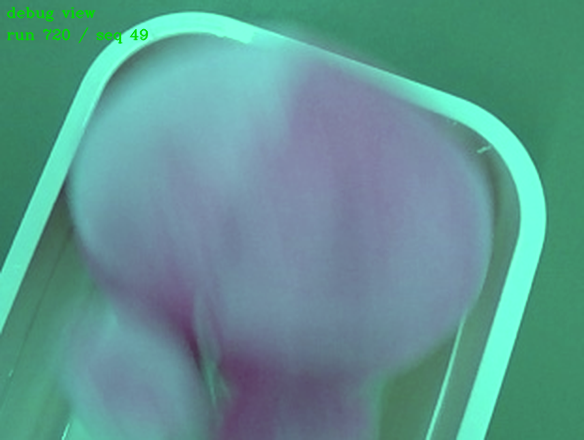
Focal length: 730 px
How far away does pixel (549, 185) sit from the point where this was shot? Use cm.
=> It's roughly 50.0cm from the lens.
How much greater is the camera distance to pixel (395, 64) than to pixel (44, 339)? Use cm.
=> Just about 10.5cm.
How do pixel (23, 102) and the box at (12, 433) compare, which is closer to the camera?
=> Going with the box at (12, 433).
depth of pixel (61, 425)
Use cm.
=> Close to 45.5cm.
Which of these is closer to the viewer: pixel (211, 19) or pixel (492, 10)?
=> pixel (211, 19)
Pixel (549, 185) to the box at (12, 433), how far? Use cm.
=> My estimate is 37.4cm.
